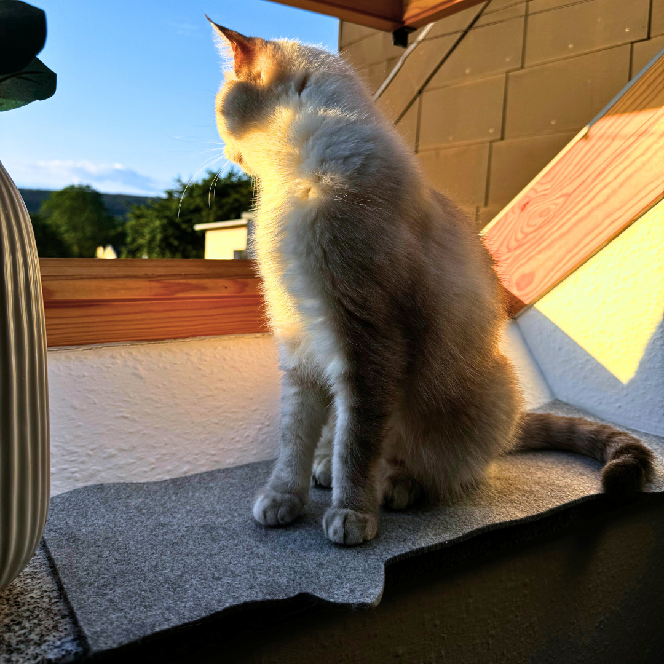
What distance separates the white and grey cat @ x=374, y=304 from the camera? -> 69.3 centimeters.
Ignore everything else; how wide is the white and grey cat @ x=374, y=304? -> 19.1 centimeters.
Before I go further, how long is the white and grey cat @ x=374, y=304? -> 43.0 centimeters.
